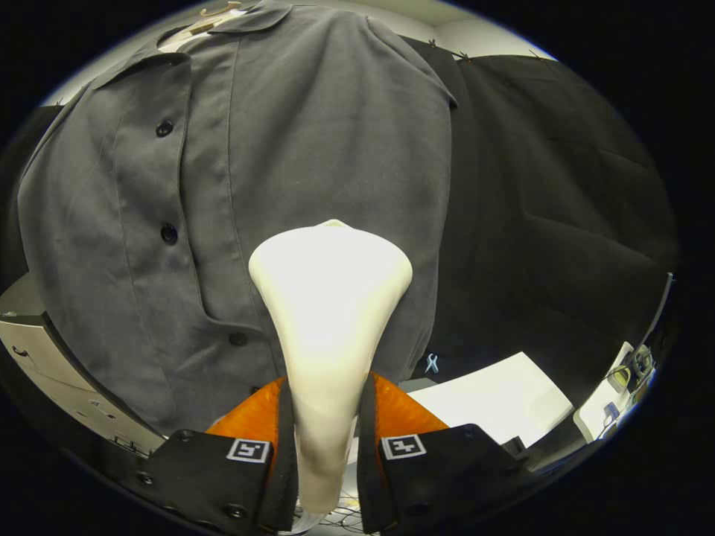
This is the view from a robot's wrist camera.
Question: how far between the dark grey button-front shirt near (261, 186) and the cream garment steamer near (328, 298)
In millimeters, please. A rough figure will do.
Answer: 102

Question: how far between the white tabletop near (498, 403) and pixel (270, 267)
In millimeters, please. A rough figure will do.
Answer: 737

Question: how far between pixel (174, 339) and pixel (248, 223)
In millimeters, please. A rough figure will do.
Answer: 131

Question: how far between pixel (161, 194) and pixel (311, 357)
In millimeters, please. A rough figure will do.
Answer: 159

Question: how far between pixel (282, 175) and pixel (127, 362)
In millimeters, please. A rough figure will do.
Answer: 258

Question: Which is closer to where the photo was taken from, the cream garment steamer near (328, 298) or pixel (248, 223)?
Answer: cream garment steamer near (328, 298)

